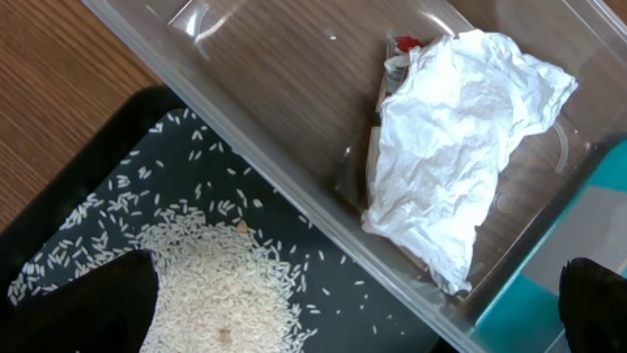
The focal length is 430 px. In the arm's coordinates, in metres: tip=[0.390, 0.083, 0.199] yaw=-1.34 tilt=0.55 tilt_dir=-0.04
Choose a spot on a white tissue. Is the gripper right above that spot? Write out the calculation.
White tissue: at (480, 97)
Going straight down, the gripper lands at: (320, 210)
Error right in the picture ~ 0.106 m
Error up in the picture ~ 0.065 m
Picture right, in the arm's axes = (cos(yaw), sin(yaw)) = (cos(-1.34), sin(-1.34)) = (0.229, -0.973)
Picture up, in the arm's axes = (-sin(yaw), cos(yaw)) = (0.973, 0.229)
Move = error right * picture right + error up * picture up = 0.106 * (0.229, -0.973) + 0.065 * (0.973, 0.229) = (0.088, -0.088) m
Goal = tip + move = (0.390, 0.083) + (0.088, -0.088) = (0.478, -0.005) m
Distance to move = sqrt(0.088**2 + (-0.088)**2) = 0.124 m
Lined up (within 0.02 m)? 0.124 >= 0.02, so no
